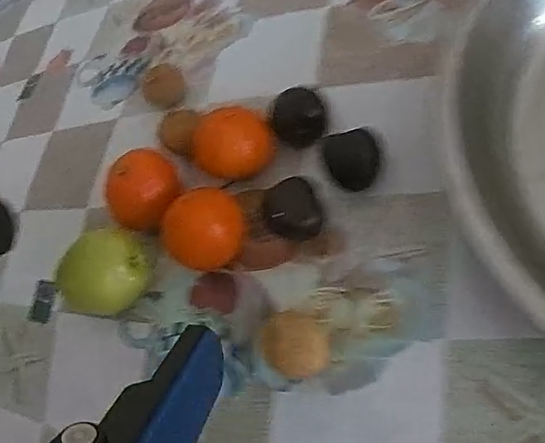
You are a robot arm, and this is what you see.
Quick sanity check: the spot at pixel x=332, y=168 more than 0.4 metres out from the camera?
No.

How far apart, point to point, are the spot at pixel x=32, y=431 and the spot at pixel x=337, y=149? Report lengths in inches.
8.5 inches.

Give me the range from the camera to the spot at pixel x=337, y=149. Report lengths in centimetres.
20.5 centimetres.

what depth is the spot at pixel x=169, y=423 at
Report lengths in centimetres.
8.9 centimetres.

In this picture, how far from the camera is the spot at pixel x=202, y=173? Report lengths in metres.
0.257 metres.

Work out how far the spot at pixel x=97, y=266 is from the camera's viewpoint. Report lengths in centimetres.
21.8 centimetres.

